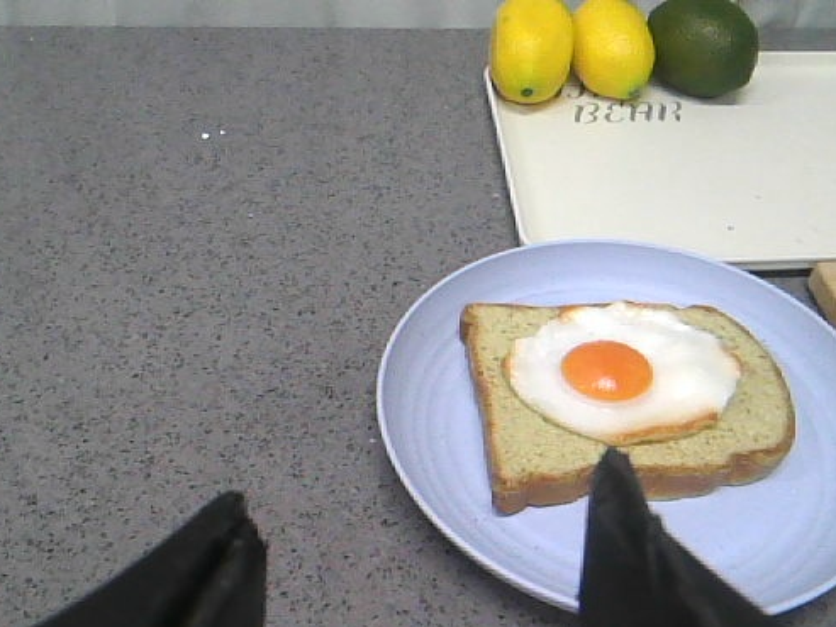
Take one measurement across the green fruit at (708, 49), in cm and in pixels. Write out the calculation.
Actual span ≈ 6.9 cm
Endpoints: (657, 49), (757, 49)
Span in pixels = 757 − 657 = 100 px
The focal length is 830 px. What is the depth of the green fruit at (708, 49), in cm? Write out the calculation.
Depth = focal length × actual span ÷ span in pixels = 830 × 6.9 ÷ 100 = 57.3 cm
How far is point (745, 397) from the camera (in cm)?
37.7
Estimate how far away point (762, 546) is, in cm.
34.5
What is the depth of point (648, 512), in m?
0.104
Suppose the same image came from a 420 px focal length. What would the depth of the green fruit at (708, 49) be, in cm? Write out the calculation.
Depth = focal length × actual span ÷ span in pixels = 420 × 6.9 ÷ 100 = 29.0 cm
